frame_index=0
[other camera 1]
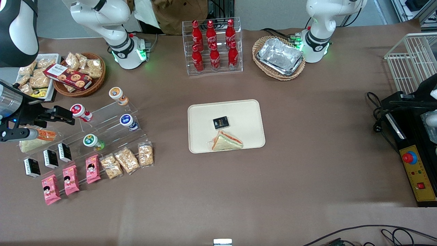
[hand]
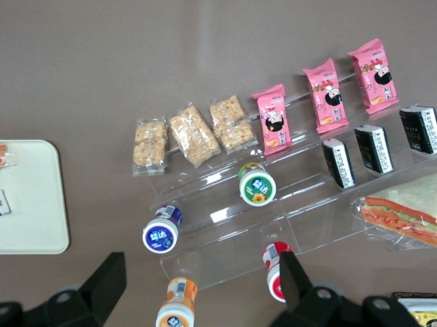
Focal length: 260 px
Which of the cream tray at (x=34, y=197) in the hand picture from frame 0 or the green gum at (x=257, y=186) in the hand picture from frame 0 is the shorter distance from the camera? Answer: Of the cream tray at (x=34, y=197) in the hand picture from frame 0 and the green gum at (x=257, y=186) in the hand picture from frame 0, the lower depth value goes to the green gum.
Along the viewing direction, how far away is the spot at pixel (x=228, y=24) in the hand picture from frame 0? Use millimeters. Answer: The photo places the spot at pixel (x=228, y=24) in the hand picture from frame 0 at a depth of 512 mm.
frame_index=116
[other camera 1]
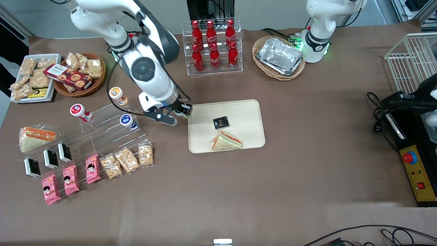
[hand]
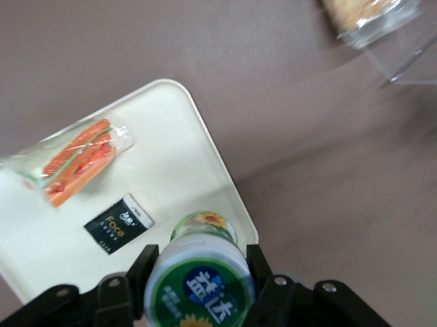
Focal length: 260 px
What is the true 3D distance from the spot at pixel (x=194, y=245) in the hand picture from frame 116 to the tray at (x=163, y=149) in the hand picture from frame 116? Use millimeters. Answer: Measured point to point, the spot at pixel (x=194, y=245) in the hand picture from frame 116 and the tray at (x=163, y=149) in the hand picture from frame 116 are 237 mm apart.
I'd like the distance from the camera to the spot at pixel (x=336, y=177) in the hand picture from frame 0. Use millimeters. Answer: Seen from the camera, the spot at pixel (x=336, y=177) in the hand picture from frame 0 lies at a depth of 436 mm.
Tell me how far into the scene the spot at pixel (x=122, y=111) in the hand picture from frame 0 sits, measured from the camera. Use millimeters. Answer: The spot at pixel (x=122, y=111) in the hand picture from frame 0 lies at roughly 548 mm from the camera.
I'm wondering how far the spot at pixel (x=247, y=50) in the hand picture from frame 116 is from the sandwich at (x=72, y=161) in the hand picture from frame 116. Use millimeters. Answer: A straight line from the sandwich at (x=72, y=161) in the hand picture from frame 116 to the spot at pixel (x=247, y=50) in the hand picture from frame 116 would be 237 mm long.
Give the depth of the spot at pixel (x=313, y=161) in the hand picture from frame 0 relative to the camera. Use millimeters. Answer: The spot at pixel (x=313, y=161) in the hand picture from frame 0 has a depth from the camera of 561 mm.
